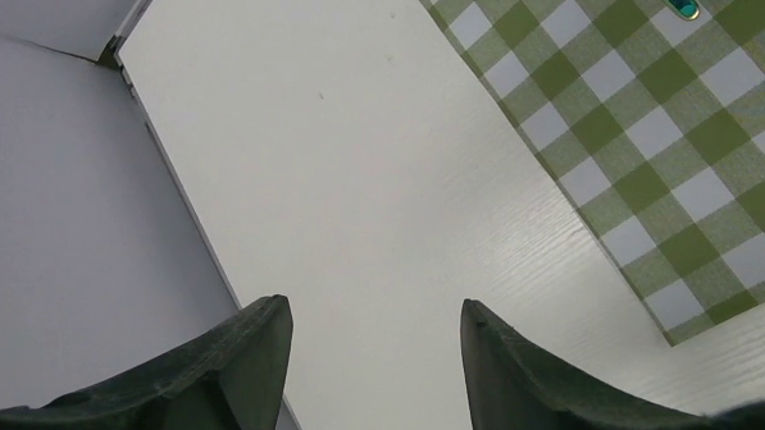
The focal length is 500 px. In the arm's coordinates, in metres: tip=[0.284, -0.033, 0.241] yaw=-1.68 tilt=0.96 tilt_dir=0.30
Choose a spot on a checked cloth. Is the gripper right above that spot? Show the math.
Checked cloth: pixel (655, 114)
Going straight down, the gripper lands at: (551, 264)
Gap right in the image ≈ 0.063 m
Gap up in the image ≈ 0.096 m
Image right, in the arm's axes = (cos(yaw), sin(yaw)) = (cos(-1.68), sin(-1.68)) = (-0.109, -0.994)
Image up, in the arm's axes = (-sin(yaw), cos(yaw)) = (0.994, -0.109)
Move = gap right × image right + gap up × image up = 0.063 × (-0.109, -0.994) + 0.096 × (0.994, -0.109) = (0.089, -0.073) m
Target = tip + move = (0.284, -0.033) + (0.089, -0.073) = (0.373, -0.106) m
Distance to move = √(0.089² + (-0.073)²) = 0.115 m
Lined up (within 0.02 m)? 0.115 ≥ 0.02, so no
